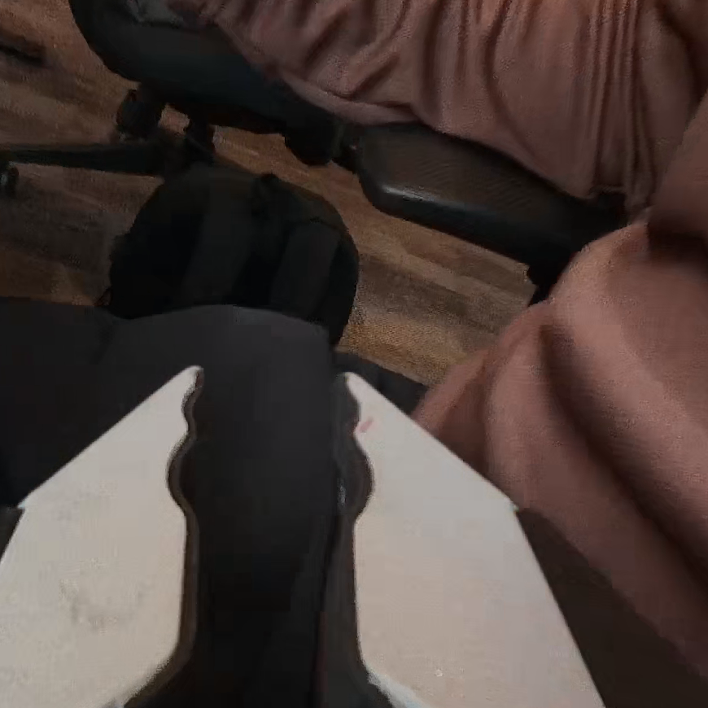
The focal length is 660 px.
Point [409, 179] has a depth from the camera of 0.320 meters.
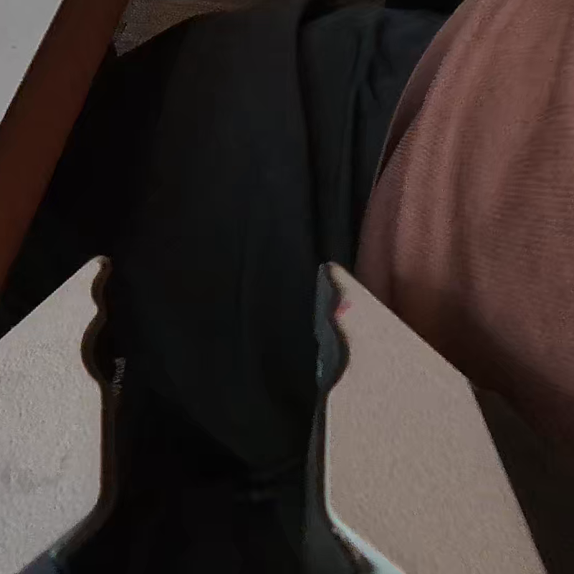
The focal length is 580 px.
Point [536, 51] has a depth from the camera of 0.158 meters.
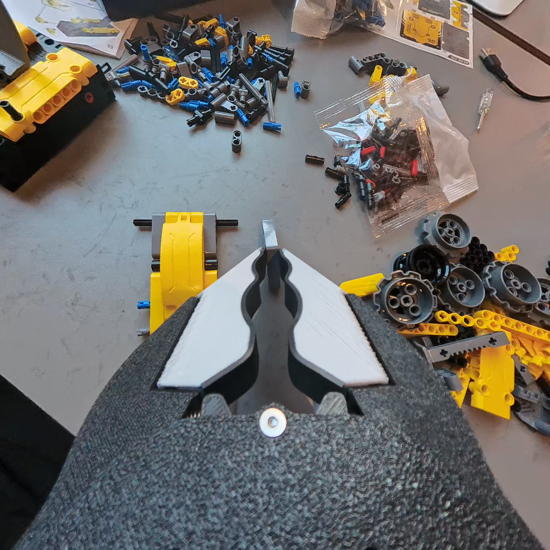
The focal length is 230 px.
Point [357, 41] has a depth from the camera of 0.251 meters.
